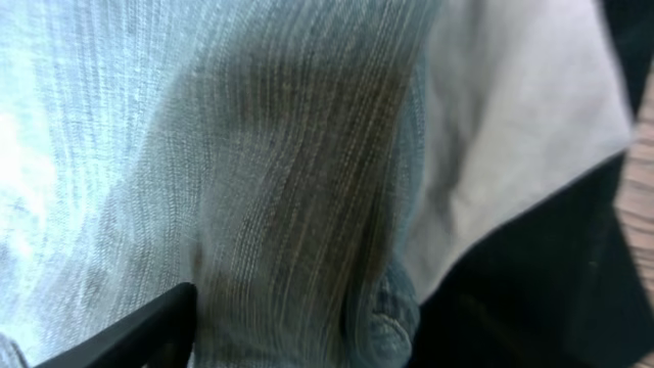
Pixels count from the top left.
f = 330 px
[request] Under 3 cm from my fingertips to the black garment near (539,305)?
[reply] no
